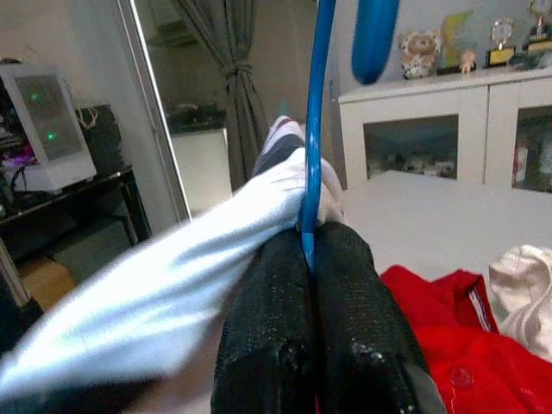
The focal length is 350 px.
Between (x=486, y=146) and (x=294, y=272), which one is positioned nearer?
(x=294, y=272)

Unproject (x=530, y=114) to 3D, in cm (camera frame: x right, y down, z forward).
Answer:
(65.2, -23.1, 88.6)

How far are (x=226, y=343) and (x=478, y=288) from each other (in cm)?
34.1

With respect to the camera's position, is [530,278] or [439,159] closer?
[530,278]

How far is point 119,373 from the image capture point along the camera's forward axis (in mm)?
80

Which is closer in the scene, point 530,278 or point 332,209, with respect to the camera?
point 332,209

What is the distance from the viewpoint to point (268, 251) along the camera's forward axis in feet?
0.267

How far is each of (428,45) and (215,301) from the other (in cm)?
131.4

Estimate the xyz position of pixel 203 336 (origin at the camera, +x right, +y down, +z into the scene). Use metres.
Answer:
(-0.018, 0.033, 0.087)

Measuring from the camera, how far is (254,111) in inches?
55.00

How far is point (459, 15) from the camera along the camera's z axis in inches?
42.18

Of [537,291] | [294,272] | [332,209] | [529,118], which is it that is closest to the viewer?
[294,272]

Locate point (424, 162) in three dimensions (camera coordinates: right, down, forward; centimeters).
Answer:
(43.5, -12.3, 101.3)

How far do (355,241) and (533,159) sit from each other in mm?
1120

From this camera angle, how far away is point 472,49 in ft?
3.599

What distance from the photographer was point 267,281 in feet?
0.222

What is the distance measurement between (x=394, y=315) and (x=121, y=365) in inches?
2.42

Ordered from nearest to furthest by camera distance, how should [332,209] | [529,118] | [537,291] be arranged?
1. [332,209]
2. [537,291]
3. [529,118]

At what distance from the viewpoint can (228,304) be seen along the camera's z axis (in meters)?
0.086

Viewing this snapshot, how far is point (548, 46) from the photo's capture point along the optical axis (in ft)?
3.338

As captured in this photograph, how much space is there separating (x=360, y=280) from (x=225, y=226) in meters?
0.036

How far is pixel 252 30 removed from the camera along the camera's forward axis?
130.0cm

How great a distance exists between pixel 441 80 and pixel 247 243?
107.2cm
